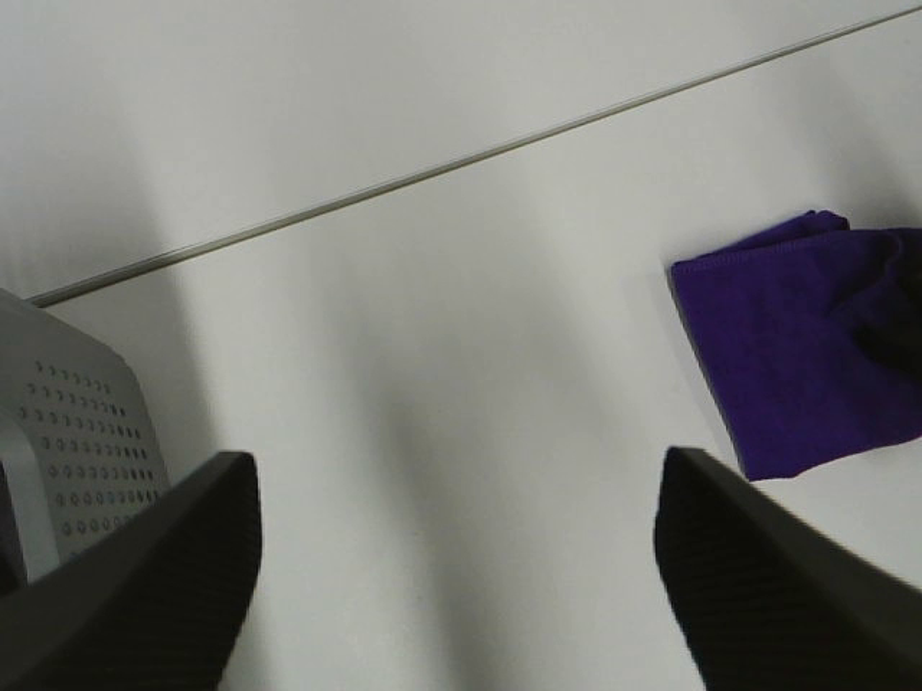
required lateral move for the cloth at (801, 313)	Right
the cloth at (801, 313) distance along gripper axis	0.271 m
